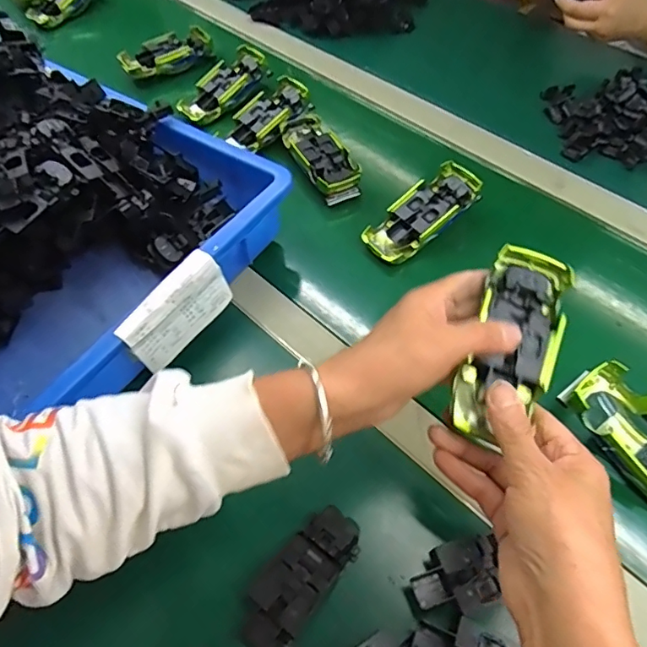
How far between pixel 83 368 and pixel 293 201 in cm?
31.0

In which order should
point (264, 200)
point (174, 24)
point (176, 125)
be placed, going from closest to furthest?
point (264, 200) → point (176, 125) → point (174, 24)

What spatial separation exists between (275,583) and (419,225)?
14.01 inches

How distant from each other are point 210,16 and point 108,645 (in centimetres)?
94.7

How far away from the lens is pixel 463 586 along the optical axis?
33.3 cm

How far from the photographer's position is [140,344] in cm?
40.7

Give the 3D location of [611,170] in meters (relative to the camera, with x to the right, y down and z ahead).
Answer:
(0.342, -0.182, 0.598)

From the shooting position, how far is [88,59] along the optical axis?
0.914 metres

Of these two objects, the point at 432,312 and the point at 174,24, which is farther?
the point at 174,24

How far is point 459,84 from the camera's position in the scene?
873 millimetres

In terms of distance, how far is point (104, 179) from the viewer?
0.466 meters

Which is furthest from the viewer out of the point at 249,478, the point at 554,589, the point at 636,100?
the point at 636,100

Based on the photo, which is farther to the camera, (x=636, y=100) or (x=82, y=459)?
(x=636, y=100)

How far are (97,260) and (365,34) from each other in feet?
1.822

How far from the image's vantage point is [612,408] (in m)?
0.413

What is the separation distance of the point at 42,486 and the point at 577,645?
10.61 inches

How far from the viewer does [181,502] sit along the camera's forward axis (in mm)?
303

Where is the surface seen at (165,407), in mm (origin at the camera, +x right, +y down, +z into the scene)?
(-90, 48, 288)

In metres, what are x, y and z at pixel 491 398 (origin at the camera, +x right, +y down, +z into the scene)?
(0.099, 0.044, 0.298)

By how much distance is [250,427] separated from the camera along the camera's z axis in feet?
0.955

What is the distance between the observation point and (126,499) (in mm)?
281

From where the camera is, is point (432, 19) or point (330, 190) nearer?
point (330, 190)

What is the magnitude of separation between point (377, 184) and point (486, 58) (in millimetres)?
403
